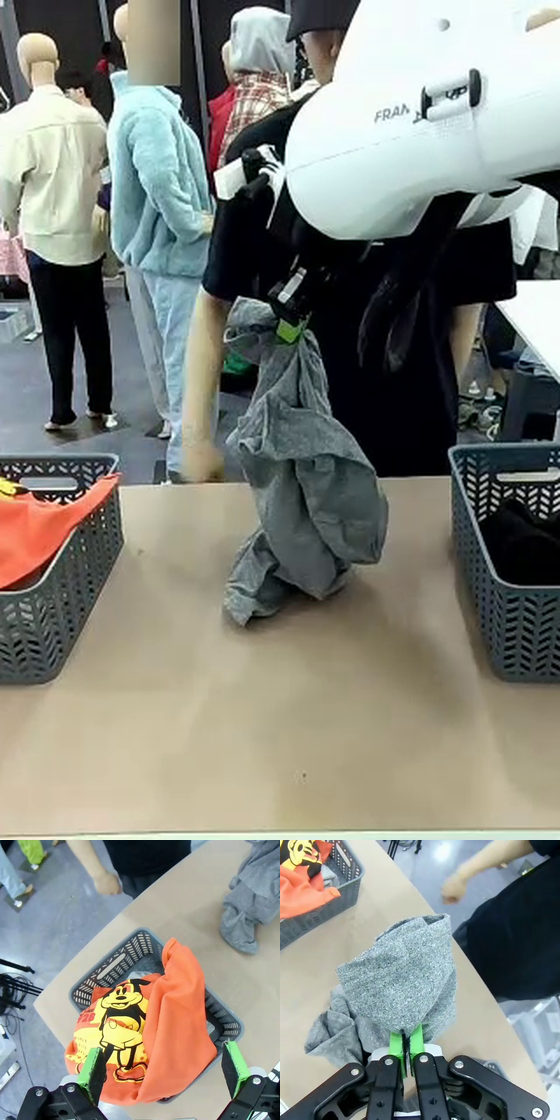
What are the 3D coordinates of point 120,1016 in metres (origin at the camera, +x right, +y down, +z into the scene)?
(-0.033, 0.062, 0.374)

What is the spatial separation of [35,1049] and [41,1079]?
0.23 metres

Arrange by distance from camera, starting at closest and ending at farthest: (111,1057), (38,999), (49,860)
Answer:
(111,1057), (38,999), (49,860)

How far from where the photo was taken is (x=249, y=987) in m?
0.51

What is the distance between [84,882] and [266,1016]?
1790mm

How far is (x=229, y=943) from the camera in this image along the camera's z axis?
0.54 metres

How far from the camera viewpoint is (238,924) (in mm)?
480

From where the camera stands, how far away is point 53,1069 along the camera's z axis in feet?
4.76

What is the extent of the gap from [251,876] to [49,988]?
0.57 m

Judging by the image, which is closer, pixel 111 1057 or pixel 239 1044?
pixel 111 1057

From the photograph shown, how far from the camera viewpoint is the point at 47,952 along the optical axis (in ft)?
5.44

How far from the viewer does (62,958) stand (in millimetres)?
1622

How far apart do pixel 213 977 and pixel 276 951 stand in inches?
7.85

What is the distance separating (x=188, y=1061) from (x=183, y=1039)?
4.0 cm

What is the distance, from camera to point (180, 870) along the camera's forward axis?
2.022ft

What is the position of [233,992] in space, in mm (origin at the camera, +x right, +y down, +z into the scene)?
(233, 32, 511)

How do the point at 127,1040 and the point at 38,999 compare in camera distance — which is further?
the point at 38,999

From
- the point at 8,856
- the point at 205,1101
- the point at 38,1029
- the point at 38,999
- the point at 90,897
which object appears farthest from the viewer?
the point at 8,856

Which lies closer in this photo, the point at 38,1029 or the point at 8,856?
the point at 38,1029

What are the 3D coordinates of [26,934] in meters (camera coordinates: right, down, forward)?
(-1.011, -0.403, 1.748)

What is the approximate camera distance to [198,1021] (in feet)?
1.33

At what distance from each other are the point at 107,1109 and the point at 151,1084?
1.27 m

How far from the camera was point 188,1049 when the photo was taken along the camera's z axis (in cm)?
36.3
